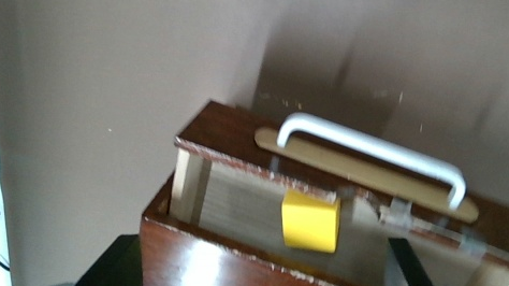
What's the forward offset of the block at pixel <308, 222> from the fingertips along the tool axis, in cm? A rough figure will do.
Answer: The block at pixel <308, 222> is 21 cm ahead.
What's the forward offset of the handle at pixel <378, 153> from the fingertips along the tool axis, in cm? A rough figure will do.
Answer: The handle at pixel <378, 153> is 19 cm ahead.
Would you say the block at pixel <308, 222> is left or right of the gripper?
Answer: I'd say right.
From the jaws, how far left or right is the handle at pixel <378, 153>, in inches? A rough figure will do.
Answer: About 3 in to the right, I think.
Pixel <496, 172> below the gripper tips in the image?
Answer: No.
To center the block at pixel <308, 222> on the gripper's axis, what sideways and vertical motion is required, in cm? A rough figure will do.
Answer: Move the gripper 3 cm to the right and 8 cm down.
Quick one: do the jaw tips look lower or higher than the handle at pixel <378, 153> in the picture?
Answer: The jaw tips are lower in the picture.
